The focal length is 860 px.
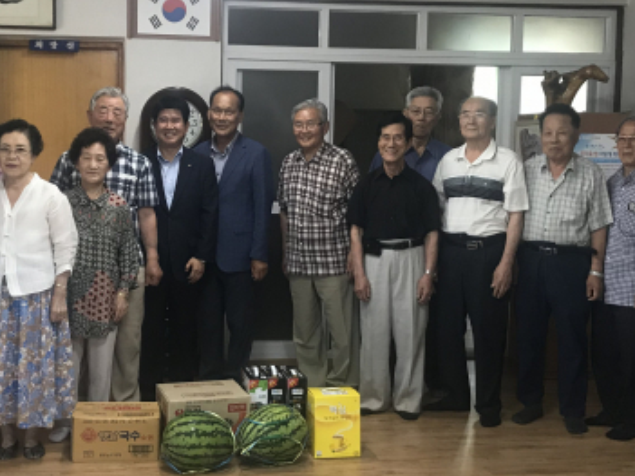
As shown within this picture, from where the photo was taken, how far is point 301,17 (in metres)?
5.36

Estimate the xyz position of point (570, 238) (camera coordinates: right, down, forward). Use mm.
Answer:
(1169, 0, 4139)

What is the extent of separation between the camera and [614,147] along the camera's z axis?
204 inches

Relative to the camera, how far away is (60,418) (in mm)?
3694

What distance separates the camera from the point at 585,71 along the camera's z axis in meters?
5.34

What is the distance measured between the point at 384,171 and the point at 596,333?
130cm

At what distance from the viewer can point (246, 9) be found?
5286mm

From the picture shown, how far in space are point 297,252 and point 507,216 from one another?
1024 millimetres

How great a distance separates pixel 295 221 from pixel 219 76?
1.32m

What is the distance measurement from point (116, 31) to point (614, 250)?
298cm

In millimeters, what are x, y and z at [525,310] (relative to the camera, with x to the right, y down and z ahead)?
(995, 349, 4267)

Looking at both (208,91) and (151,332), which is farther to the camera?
(208,91)

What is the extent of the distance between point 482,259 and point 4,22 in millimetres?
3000

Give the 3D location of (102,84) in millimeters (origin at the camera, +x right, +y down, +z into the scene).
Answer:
(-1291, -925, 5048)

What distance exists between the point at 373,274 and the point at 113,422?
1.47 meters

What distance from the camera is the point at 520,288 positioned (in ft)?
14.1

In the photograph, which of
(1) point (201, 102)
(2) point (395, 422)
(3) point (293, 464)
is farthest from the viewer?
(1) point (201, 102)

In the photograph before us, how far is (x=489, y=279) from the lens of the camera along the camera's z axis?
422 cm

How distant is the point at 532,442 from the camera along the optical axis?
4.04 m

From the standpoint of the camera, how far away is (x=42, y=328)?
11.1 ft

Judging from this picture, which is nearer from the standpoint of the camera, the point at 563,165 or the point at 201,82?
the point at 563,165

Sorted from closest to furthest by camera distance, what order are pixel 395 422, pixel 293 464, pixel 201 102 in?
pixel 293 464 → pixel 395 422 → pixel 201 102
